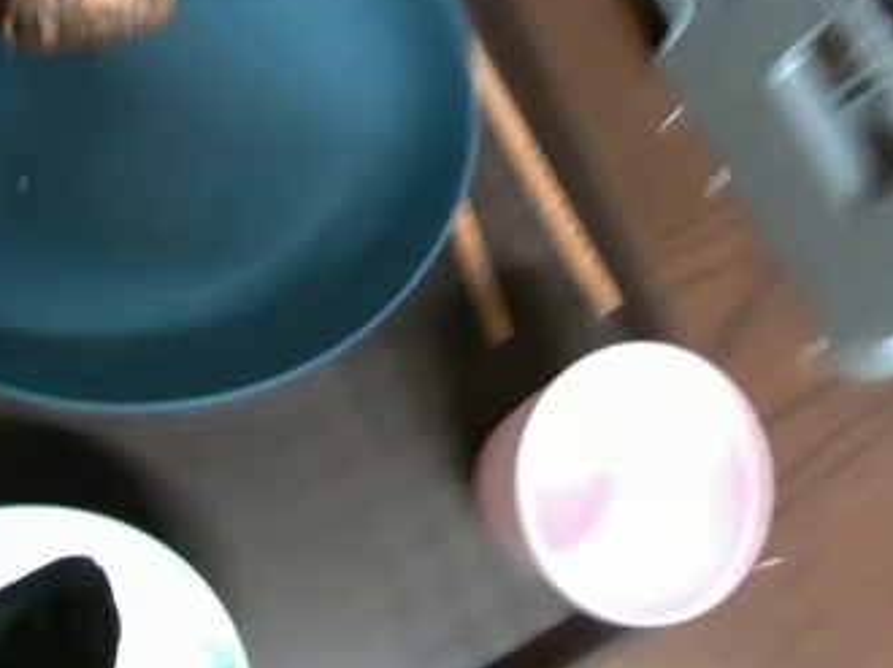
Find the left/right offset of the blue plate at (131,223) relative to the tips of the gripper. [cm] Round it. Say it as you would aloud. Fourteen centimetres to the left.
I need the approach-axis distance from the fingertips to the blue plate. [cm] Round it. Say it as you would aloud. Twenty centimetres.
